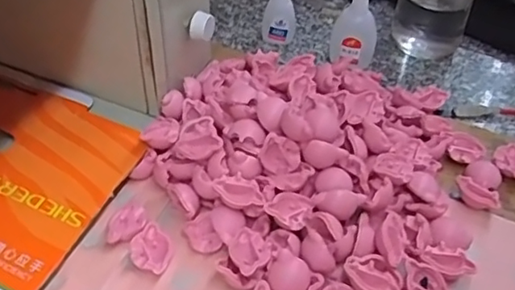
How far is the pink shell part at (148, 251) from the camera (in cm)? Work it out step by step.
Opposite edges: (134, 236), (166, 268)
Physical size ≈ 3.2 cm
Size in the image = √((166 − 134)² + (268 − 236)²) = 45 px
Focal length ≈ 580 px
Depth = focal length × physical size ÷ size in the image = 580 × 3.2 ÷ 45 = 41.2 cm
